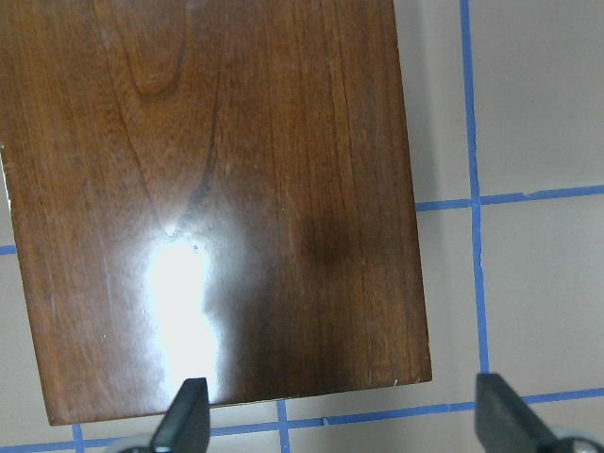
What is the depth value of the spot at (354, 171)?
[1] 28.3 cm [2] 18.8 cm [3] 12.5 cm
[1] 28.3 cm
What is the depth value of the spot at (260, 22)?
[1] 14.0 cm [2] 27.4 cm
[2] 27.4 cm
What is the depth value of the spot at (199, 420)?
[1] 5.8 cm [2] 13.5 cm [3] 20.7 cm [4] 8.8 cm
[2] 13.5 cm
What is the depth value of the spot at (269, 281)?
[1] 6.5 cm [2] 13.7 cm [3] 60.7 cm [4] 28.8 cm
[4] 28.8 cm
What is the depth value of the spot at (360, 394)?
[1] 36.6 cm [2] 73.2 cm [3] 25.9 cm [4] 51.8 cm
[4] 51.8 cm
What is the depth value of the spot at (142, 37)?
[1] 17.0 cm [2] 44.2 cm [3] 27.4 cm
[3] 27.4 cm
